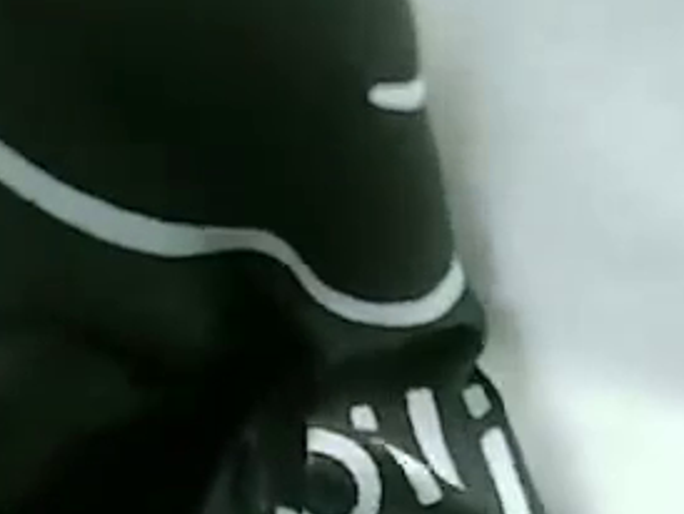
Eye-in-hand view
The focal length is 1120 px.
- depth at point (285,407): 123 millimetres
- depth reading for point (657,78): 102 millimetres
- point-to-point distance point (650,380)–point (657,490): 14 millimetres
- point-to-point distance point (657,78)–point (285,407): 52 millimetres
- depth of point (570,442): 121 millimetres
- sensor-to-point (650,380) distance: 117 millimetres
